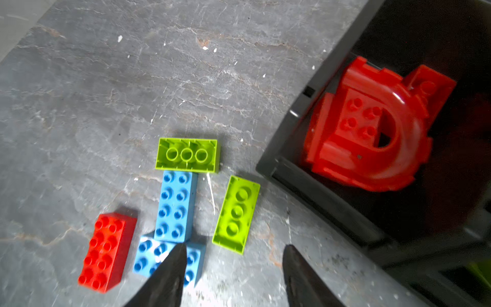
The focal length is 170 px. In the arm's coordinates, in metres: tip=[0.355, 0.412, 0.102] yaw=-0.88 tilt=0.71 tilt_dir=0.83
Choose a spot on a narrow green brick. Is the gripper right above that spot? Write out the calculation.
Narrow green brick: at (232, 228)
Where the gripper would land: (242, 227)
Gap right in the image ≈ -0.010 m
Gap up in the image ≈ -0.002 m
Image right, in the arm's axes = (cos(yaw), sin(yaw)) = (cos(-0.88), sin(-0.88)) = (0.637, -0.771)
Image up, in the arm's axes = (-sin(yaw), cos(yaw)) = (0.771, 0.637)
Move = gap right × image right + gap up × image up = -0.010 × (0.637, -0.771) + (-0.002) × (0.771, 0.637) = (-0.008, 0.006) m
Goal = tip + move = (0.355, 0.412) + (-0.008, 0.006) = (0.347, 0.418) m
Length of the move = √((-0.008)² + 0.006²) = 0.010 m
Lined up (within 0.02 m)? 0.010 < 0.02, so yes
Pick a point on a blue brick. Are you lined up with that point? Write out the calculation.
Blue brick: at (178, 192)
Where the gripper would land: (242, 227)
Gap right in the image ≈ -0.062 m
Gap up in the image ≈ 0.032 m
Image right, in the arm's axes = (cos(yaw), sin(yaw)) = (cos(-0.88), sin(-0.88)) = (0.637, -0.771)
Image up, in the arm's axes = (-sin(yaw), cos(yaw)) = (0.771, 0.637)
Move = gap right × image right + gap up × image up = -0.062 × (0.637, -0.771) + 0.032 × (0.771, 0.637) = (-0.015, 0.068) m
Goal = tip + move = (0.355, 0.412) + (-0.015, 0.068) = (0.340, 0.480) m
Length of the move = √((-0.015)² + 0.068²) = 0.070 m
Lined up (within 0.02 m)? 0.070 ≥ 0.02, so no
